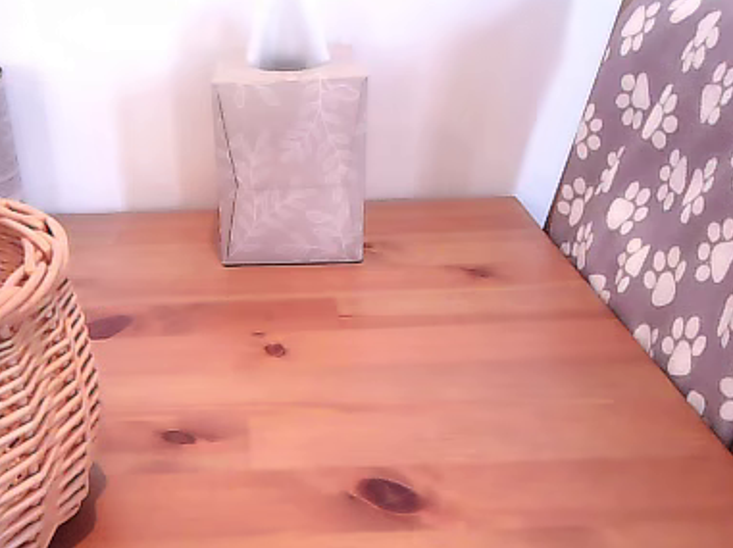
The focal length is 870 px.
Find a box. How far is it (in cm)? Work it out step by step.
Location: (291, 127)
Edges: (289, 71), (292, 261)
Size in pixels = sqrt((292 - 289)^2 + (261 - 71)^2) = 190 px
True size: about 12.2 cm
Distance from the camera = focal length * true size / size in pixels = 870 * 12.2 / 190 = 55.9 cm
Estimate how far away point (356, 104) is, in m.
0.541
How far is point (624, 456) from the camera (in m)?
0.387
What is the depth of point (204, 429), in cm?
42.4
